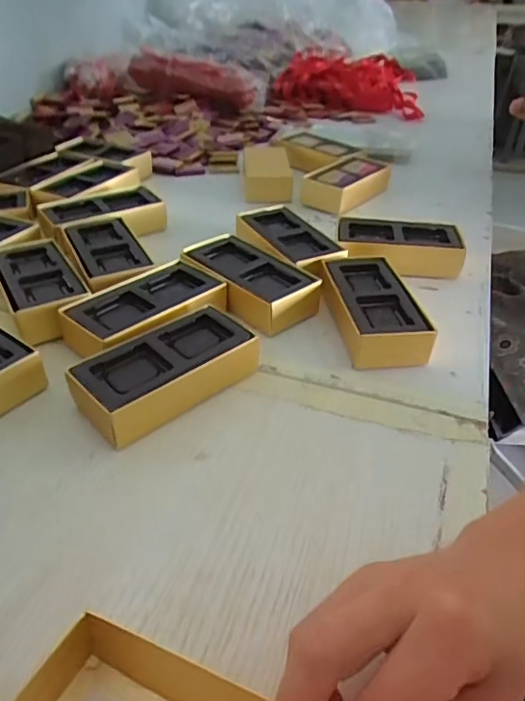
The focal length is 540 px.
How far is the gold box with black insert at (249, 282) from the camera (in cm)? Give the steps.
Edge pixels: (183, 250), (312, 316)
Actual size: about 12.2 cm
Size in pixels = sqrt((312 - 183)^2 + (316 - 250)^2) = 145 px
Distance = focal length * actual size / size in pixels = 540 * 12.2 / 145 = 45.4 cm
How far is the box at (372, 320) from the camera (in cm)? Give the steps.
Edge pixels: (322, 264), (427, 363)
Actual size: about 11.3 cm
Size in pixels = sqrt((427 - 322)^2 + (363 - 264)^2) = 144 px
Distance = focal length * actual size / size in pixels = 540 * 11.3 / 144 = 42.4 cm
